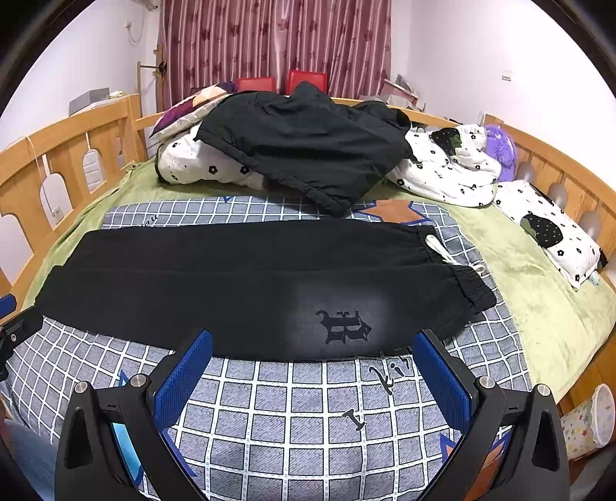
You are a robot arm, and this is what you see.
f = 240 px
Query: So is point 138,104 further from the camera than 30 cm, would you say? (yes/no)
Result: Yes.
Query: So is point 334,66 further from the camera than 100 cm, would you say? (yes/no)
Result: Yes.
Query: So is point 227,142 further from the camera than 28 cm, would you say? (yes/no)
Result: Yes.
Query: So is the dark logo near 342,326 further from the camera than 60 cm, would you say? (yes/no)
Result: No.
Query: So is point 465,187 further from the camera than 110 cm, would you say? (yes/no)
Result: No.
Query: So is the black jacket near 304,143 further from the camera than 100 cm, would you say? (yes/no)
Result: No.
